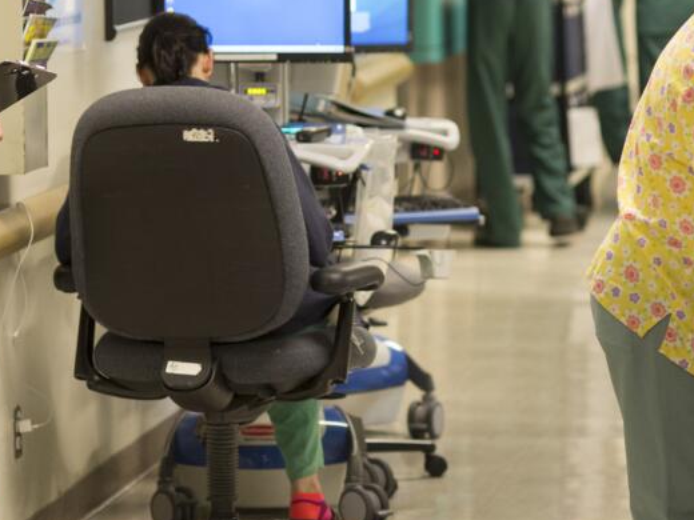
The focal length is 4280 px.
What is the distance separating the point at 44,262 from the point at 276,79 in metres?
1.67

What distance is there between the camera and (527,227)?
19.6 metres

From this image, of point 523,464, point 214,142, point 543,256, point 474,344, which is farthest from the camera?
point 543,256

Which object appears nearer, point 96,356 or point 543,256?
point 96,356

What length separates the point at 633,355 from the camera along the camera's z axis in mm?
6668

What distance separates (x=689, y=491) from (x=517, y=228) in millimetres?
11495

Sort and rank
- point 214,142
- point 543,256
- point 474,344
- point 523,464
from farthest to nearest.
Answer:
1. point 543,256
2. point 474,344
3. point 523,464
4. point 214,142

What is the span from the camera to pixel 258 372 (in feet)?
28.1

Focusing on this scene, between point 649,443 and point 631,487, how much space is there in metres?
0.16

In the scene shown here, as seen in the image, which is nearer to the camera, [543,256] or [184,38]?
[184,38]

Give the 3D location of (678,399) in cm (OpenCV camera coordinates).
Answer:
(51, 22, 664)

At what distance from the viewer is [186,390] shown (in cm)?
853

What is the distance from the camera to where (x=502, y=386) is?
42.9 feet

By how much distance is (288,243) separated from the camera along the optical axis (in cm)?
836

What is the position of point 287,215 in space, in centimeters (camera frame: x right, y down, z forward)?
(-12, -9, 834)

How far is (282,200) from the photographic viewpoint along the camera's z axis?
27.3ft

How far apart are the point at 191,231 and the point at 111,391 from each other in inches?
24.3

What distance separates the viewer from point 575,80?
18.9 meters

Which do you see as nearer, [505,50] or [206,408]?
[206,408]

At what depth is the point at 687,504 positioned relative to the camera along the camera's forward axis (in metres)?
6.73

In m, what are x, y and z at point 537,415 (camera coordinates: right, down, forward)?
(0.55, 0.45, 12.28)

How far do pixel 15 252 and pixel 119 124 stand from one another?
3.23 ft

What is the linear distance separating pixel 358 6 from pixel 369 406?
8.41 ft
